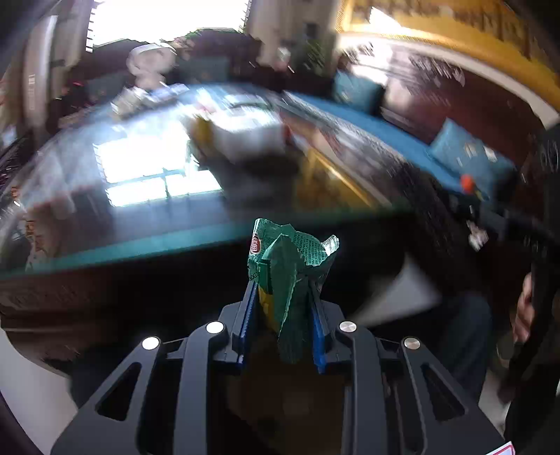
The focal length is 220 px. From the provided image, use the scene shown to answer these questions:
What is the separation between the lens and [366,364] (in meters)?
0.056

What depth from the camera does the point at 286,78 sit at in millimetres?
1466

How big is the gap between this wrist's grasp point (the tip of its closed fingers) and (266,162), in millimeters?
219

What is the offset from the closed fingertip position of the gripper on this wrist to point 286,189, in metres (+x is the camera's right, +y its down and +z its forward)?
(0.006, -0.087, 0.121)

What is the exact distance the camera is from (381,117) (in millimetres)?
1362

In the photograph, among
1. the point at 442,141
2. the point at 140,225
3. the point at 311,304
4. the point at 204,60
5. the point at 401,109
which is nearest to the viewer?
the point at 311,304

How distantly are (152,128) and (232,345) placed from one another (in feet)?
1.593

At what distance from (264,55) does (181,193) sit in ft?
8.002

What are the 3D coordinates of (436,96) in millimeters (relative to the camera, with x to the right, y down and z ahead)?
(1006, -890, 895)

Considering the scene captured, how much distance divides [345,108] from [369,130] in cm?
57.4

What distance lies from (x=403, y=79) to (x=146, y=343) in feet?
5.911

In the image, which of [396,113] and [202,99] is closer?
[202,99]

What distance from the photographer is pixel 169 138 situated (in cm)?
33.2

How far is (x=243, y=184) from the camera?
0.246 metres

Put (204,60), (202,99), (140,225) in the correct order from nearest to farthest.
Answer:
(140,225), (202,99), (204,60)

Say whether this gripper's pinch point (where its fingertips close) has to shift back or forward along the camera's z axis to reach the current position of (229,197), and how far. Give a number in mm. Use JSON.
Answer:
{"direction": "forward", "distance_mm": 93}

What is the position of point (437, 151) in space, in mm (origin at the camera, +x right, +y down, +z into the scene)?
(858, -452, 886)

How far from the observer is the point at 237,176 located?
259mm

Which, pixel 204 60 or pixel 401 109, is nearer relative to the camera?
pixel 401 109

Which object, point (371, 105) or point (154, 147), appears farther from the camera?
point (371, 105)

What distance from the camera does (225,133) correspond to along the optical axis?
0.859ft

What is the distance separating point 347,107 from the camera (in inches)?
56.37

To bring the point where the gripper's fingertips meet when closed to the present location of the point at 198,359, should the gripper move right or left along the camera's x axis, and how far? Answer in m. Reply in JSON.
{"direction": "left", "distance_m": 0.026}

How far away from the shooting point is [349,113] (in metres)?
1.224

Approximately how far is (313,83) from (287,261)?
1966 millimetres

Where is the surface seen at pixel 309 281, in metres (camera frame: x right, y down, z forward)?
(0.014, 0.024, 0.106)

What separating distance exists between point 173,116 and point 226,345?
0.573 meters
